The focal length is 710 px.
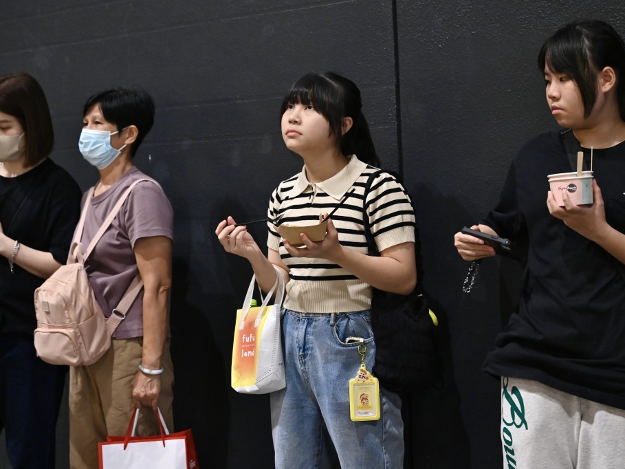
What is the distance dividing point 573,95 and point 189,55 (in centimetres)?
167

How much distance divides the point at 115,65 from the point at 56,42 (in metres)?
0.35

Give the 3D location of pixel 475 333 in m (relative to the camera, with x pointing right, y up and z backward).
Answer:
(0.57, -0.35, -2.52)

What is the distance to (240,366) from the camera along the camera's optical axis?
226 cm

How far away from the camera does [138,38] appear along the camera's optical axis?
10.1 ft

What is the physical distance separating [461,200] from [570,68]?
712 millimetres

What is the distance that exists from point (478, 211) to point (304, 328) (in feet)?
2.53

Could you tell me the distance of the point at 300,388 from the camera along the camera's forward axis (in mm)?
2224

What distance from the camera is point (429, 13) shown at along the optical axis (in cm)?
256

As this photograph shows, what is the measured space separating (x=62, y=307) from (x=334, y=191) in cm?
99

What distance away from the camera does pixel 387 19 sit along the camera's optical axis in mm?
2614

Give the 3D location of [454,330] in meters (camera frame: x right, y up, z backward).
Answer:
(0.51, -0.34, -2.54)

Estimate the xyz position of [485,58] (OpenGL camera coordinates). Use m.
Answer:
(0.60, 0.61, -2.49)

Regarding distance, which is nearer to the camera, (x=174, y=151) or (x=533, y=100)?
(x=533, y=100)

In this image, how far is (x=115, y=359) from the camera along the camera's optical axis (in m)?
2.50

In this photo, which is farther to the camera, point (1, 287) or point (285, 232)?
point (1, 287)

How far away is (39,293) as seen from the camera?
239 cm

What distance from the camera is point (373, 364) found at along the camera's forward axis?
2161 mm

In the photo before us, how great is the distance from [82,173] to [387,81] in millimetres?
1478

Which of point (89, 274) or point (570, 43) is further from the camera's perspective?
point (89, 274)

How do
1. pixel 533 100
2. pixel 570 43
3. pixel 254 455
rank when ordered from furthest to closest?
pixel 254 455, pixel 533 100, pixel 570 43

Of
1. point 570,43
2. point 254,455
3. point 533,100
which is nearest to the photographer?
point 570,43

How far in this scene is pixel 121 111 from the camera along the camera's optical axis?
264 centimetres
